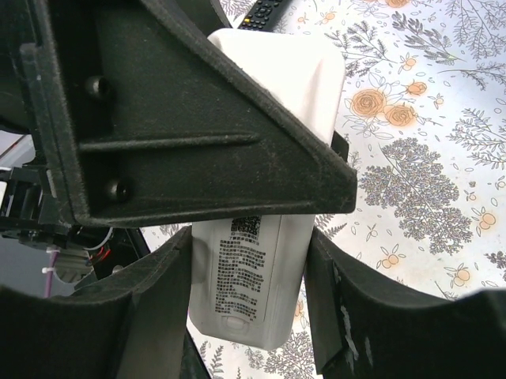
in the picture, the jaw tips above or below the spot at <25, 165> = below
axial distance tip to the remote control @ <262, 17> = 0.405 meters
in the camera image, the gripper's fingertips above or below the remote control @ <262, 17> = below
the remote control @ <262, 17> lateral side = right
